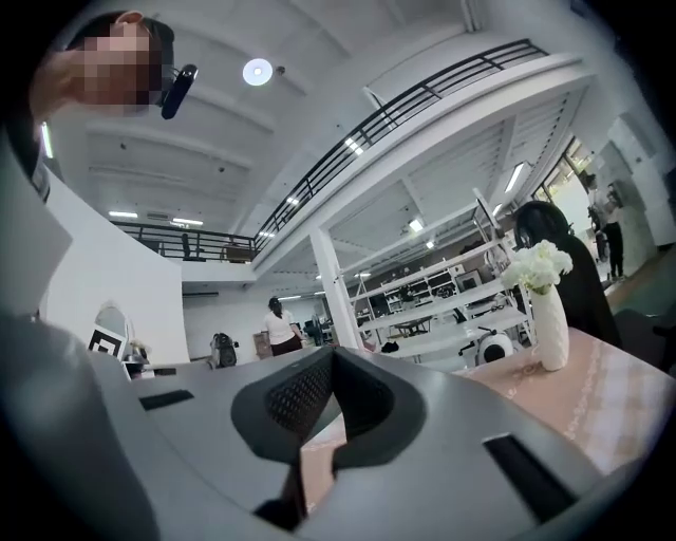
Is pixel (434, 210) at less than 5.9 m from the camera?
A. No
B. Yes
B. Yes
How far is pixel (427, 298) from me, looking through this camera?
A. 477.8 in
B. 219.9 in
B. 219.9 in
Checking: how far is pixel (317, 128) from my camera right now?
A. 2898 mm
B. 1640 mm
A. 2898 mm
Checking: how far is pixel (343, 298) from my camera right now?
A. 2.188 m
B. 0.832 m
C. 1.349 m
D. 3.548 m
A. 2.188 m
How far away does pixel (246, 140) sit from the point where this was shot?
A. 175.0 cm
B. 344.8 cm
B. 344.8 cm
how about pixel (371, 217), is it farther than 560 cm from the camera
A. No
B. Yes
A. No
